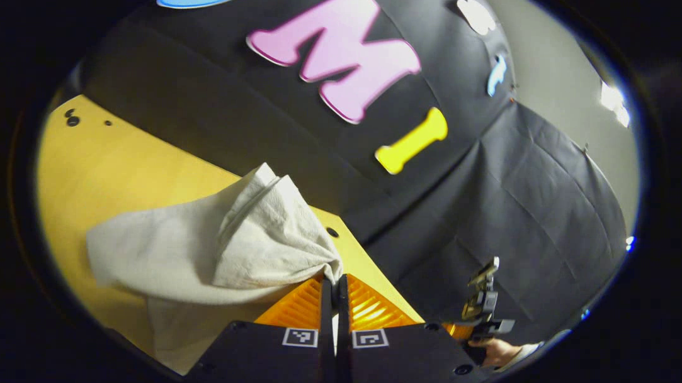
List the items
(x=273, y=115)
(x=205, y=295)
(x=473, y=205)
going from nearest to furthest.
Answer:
(x=205, y=295), (x=273, y=115), (x=473, y=205)

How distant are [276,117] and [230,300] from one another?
41.7 cm

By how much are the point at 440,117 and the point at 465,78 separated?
0.650 ft

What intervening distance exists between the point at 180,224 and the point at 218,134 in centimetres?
35.6

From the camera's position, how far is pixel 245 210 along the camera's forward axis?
120mm

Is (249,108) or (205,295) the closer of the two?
(205,295)

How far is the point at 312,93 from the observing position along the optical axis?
395 mm

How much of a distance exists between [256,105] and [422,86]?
0.443m

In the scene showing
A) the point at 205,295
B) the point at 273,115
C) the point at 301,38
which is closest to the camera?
the point at 205,295

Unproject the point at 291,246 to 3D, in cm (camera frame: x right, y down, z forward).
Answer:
(-3.3, 4.1, 12.5)

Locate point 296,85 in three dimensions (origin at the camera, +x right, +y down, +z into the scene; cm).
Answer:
(-9.4, -25.9, 37.0)

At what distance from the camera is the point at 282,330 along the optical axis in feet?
0.184

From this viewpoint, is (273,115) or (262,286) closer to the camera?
(262,286)

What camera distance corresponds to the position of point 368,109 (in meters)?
0.471

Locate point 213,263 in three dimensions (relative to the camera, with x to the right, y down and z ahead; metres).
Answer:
(-0.090, 0.059, 0.115)

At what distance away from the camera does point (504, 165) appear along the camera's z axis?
808 mm

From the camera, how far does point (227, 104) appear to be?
341 mm

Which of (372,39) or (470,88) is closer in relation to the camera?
(372,39)

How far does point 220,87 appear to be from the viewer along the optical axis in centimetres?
29.9

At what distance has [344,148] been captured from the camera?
0.544 m

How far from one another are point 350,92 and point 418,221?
729 mm

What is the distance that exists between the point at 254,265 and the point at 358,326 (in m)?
0.073

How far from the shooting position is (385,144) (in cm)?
58.3
